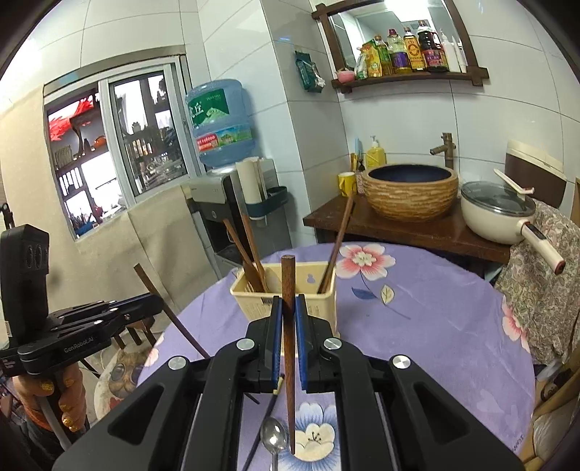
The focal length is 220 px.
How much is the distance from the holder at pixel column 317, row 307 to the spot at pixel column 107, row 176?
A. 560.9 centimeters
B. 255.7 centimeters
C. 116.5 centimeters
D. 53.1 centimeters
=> C
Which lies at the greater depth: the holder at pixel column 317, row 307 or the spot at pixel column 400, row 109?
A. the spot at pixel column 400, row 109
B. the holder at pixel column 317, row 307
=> A
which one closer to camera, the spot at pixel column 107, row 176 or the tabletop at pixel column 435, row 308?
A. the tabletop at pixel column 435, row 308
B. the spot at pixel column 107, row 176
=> A
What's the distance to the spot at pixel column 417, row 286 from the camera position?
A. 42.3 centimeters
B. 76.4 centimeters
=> A
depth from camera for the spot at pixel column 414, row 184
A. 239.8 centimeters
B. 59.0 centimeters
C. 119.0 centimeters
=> B
